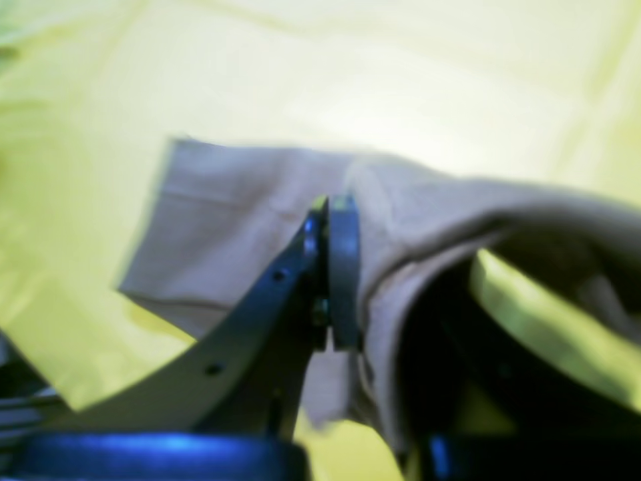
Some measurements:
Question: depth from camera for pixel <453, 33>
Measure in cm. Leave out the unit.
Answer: 32

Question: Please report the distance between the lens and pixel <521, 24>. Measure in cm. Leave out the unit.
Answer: 30

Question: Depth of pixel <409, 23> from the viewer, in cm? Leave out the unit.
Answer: 33

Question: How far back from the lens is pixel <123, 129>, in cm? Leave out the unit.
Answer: 39

